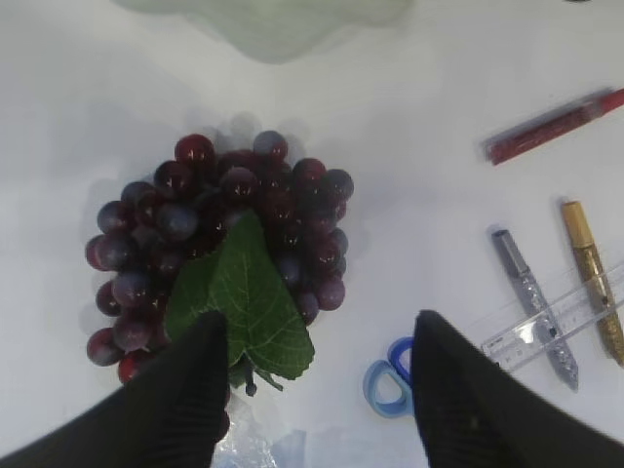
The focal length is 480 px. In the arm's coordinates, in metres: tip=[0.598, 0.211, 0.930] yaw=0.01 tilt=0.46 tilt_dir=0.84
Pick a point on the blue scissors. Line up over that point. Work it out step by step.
Blue scissors: pixel (391, 368)
Spot straight below the gripper: (272, 301)
Gap right in the image ≈ 0.099 m
Gap up in the image ≈ -0.067 m
Image right, in the arm's axes = (cos(yaw), sin(yaw)) = (cos(0.01), sin(0.01)) = (1.000, 0.010)
Image up, in the arm's axes = (-sin(yaw), cos(yaw)) = (-0.010, 1.000)
Move = gap right × image right + gap up × image up = 0.099 × (1.000, 0.010) + (-0.067) × (-0.010, 1.000) = (0.100, -0.066) m
Target = tip + move = (0.598, 0.211) + (0.100, -0.066) = (0.698, 0.145) m
Length of the move = √(0.100² + (-0.066)²) = 0.120 m
Lined up to begin with (within 0.02 m)? 0.120 ≥ 0.02, so no
